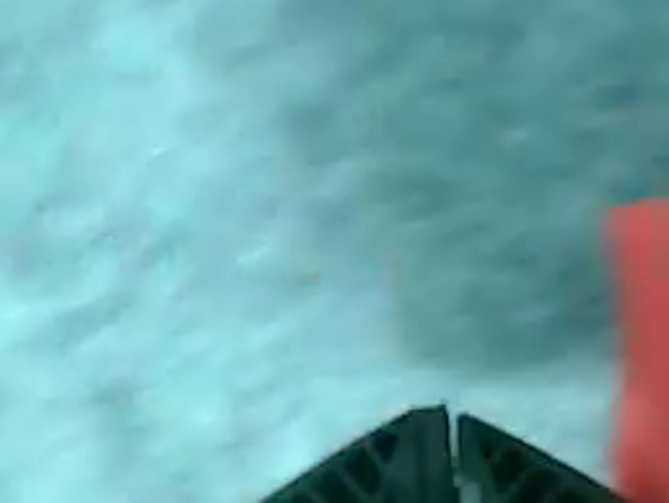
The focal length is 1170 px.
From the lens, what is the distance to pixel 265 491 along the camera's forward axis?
5.66 inches

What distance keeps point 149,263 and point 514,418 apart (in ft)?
0.149

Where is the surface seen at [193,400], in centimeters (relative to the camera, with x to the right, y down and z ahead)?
(-1.6, 1.7, 14.2)

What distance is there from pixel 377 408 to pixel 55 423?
0.038 meters

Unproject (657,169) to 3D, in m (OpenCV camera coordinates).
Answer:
(0.035, -0.009, 0.124)

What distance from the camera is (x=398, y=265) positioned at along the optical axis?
132 millimetres

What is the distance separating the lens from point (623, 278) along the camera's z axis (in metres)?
0.128

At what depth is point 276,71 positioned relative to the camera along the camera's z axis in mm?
128

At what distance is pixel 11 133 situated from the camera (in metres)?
0.135

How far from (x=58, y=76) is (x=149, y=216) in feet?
0.058

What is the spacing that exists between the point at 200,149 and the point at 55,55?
0.059ft

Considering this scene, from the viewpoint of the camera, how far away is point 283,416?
0.461ft

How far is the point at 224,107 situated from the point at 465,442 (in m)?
0.045

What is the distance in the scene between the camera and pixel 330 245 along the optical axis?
0.133m

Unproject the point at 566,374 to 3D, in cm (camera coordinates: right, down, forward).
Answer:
(2.7, 1.4, 13.3)

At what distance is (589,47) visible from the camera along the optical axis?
0.398 feet

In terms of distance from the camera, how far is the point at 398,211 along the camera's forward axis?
0.130 m

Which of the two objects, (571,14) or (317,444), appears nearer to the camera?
(571,14)
